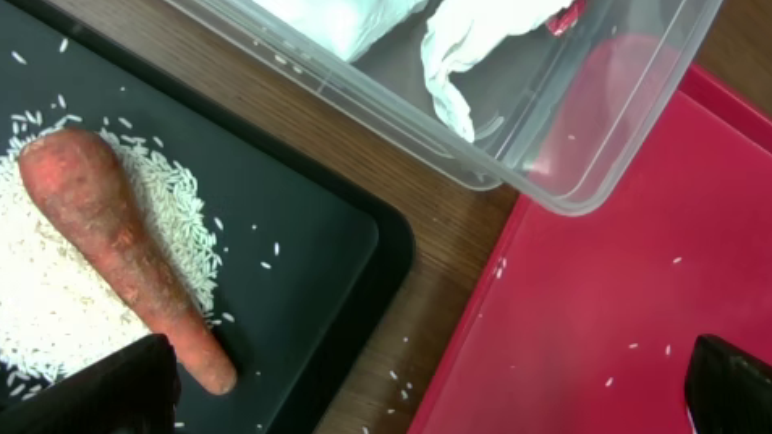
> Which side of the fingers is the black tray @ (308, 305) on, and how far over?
7.0 cm to the left to line up with the black tray @ (308, 305).
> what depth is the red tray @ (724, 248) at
About 37.2 cm.
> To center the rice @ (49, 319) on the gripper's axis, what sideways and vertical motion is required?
To center the rice @ (49, 319) on the tool axis, the gripper moves 18.4 cm to the left and 9.8 cm down.
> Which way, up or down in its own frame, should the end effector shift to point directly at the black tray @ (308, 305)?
To aim directly at the black tray @ (308, 305), the end effector must shift, in its own frame, down.
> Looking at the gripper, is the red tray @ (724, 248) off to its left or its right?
The answer is right.
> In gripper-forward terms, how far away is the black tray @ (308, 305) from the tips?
15.7 cm in the pointing direction.
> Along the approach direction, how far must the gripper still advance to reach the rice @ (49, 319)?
Something like 12.1 cm.
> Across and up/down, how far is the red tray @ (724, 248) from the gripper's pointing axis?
To center the red tray @ (724, 248) on the tool axis, the gripper moves 20.5 cm to the right and 13.8 cm down.
